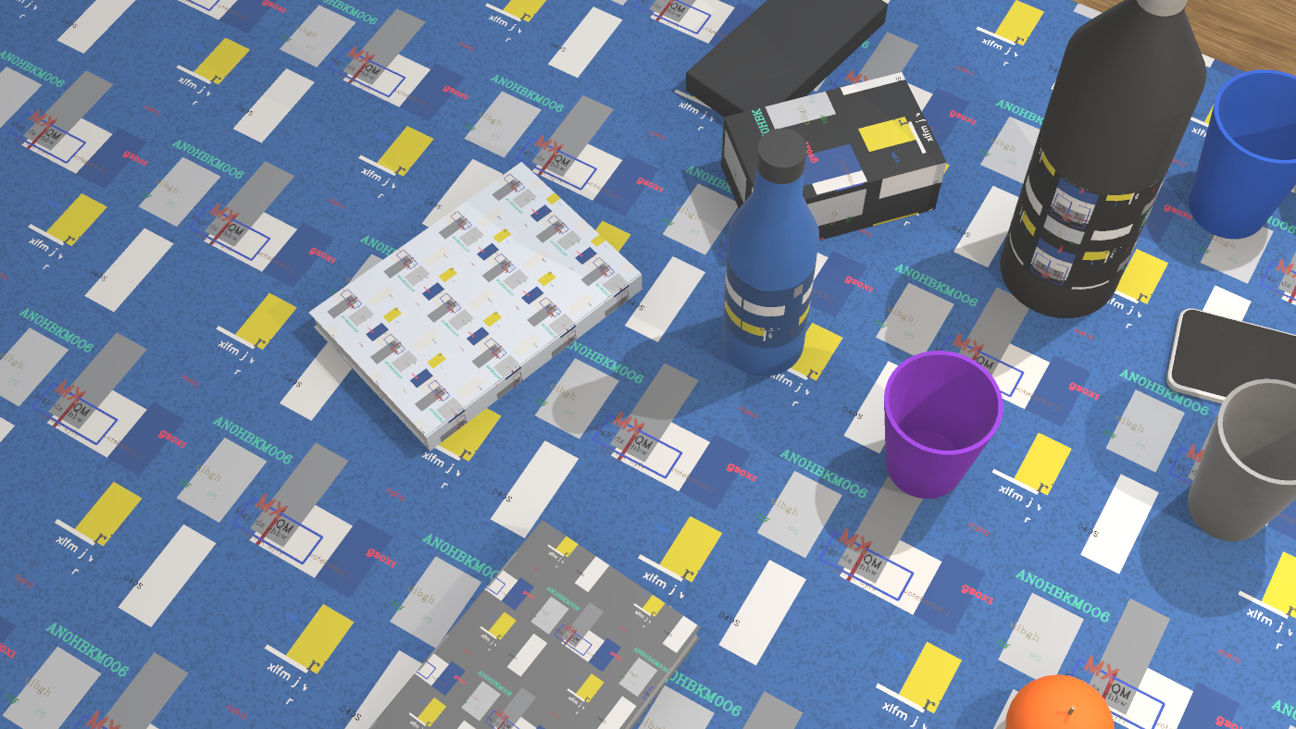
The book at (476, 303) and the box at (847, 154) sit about 11.5 inches from each other.
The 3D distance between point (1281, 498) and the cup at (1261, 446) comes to 2.9 inches.
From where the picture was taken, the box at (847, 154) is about 48.5 inches away.
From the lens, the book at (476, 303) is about 47.9 inches away.
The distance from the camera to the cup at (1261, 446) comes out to 44.5 inches.
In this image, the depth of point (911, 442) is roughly 42.6 inches.
